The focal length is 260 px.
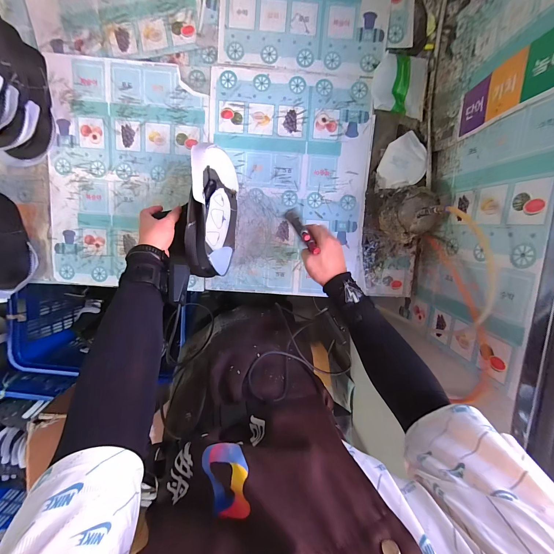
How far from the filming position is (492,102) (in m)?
0.474

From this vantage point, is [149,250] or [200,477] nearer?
[200,477]

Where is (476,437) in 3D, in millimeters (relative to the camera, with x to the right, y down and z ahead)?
(211, 170, 276)

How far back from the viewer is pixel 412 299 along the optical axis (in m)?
0.720

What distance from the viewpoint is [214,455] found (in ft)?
0.898

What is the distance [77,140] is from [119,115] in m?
0.124

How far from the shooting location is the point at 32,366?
1.192 meters

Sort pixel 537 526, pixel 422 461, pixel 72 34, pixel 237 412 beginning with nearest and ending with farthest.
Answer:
1. pixel 537 526
2. pixel 422 461
3. pixel 237 412
4. pixel 72 34

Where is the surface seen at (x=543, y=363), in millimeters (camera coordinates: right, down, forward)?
(387, 126, 380)

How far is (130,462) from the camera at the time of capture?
254mm

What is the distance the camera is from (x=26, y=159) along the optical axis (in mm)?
643

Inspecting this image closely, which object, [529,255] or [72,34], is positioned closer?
[529,255]

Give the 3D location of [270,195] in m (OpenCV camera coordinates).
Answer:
(-0.015, -0.204, 0.659)

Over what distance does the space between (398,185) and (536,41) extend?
0.294 m

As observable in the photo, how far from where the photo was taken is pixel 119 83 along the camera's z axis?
2.022ft

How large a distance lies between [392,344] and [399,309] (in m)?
0.379

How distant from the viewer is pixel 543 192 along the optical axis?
384 millimetres

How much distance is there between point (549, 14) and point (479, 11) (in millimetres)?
196

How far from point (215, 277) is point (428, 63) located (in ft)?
2.365

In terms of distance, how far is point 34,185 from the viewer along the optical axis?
65.9 centimetres

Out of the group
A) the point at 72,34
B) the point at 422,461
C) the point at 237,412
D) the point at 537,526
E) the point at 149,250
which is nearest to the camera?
the point at 537,526

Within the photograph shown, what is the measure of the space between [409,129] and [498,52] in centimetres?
18.4

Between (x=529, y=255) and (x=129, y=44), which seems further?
(x=129, y=44)
